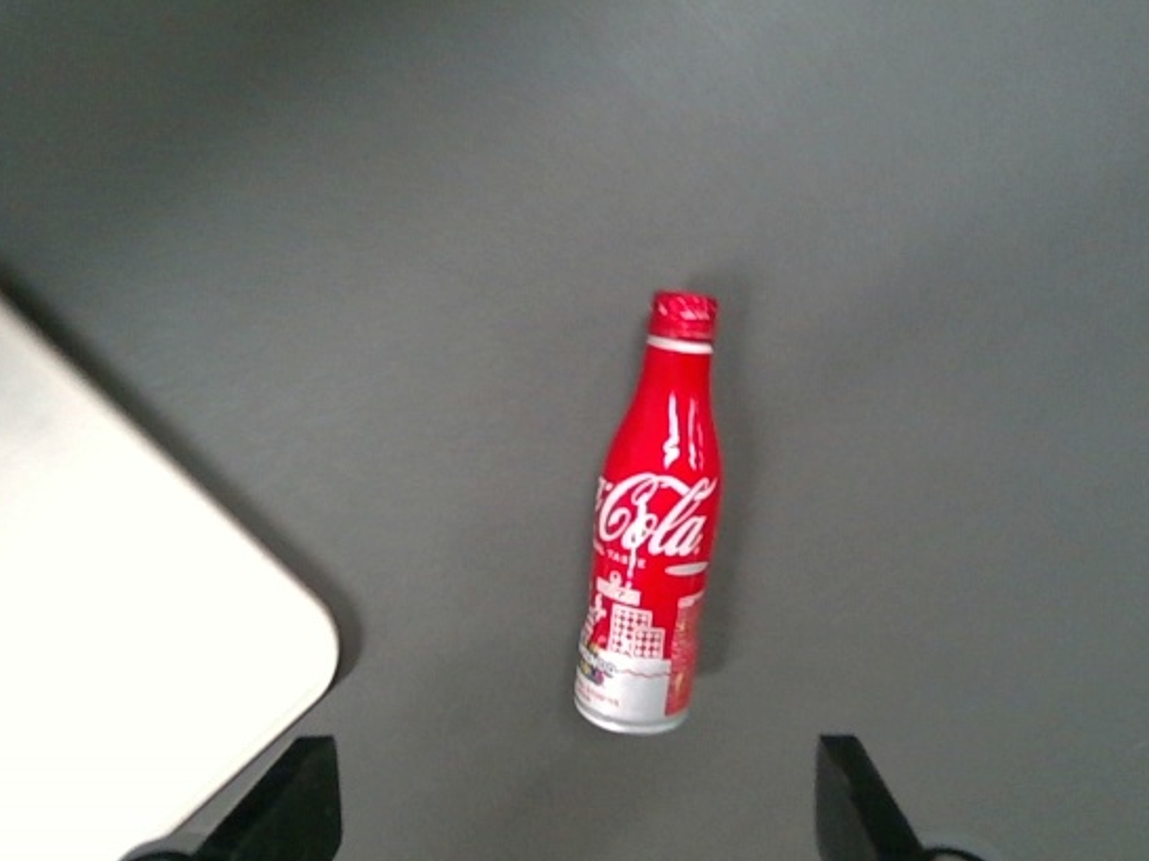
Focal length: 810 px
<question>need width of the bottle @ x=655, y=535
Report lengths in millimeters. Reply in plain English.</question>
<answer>For the bottle @ x=655, y=535, the width is 49 millimeters.</answer>
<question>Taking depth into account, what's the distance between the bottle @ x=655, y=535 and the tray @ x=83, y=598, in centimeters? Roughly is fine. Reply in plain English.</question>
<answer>The tray @ x=83, y=598 lies at a distance from the bottle @ x=655, y=535 of about 27 centimeters.</answer>
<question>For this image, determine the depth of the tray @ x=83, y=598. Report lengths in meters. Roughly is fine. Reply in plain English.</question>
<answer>The distance between the lens and the tray @ x=83, y=598 is 0.37 meters.</answer>
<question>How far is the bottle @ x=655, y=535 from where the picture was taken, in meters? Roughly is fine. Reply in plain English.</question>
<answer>From the lens, the bottle @ x=655, y=535 is about 0.32 meters away.</answer>
